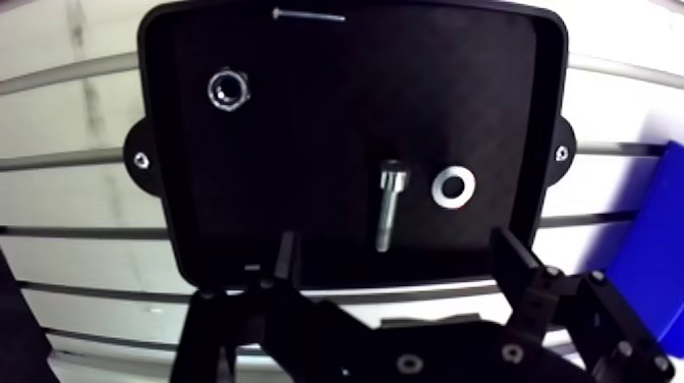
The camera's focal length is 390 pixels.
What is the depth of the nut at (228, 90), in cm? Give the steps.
Physical span ≈ 1.9 cm
Endpoints: (224, 69), (232, 111)
Span in pixels = √((232 - 224)² + (111 - 69)²) = 43 px
Distance = focal length · physical span / span in pixels = 390 · 1.9 / 43 = 17.2 cm
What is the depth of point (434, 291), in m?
0.237
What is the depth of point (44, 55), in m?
0.163
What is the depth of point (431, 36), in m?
0.164
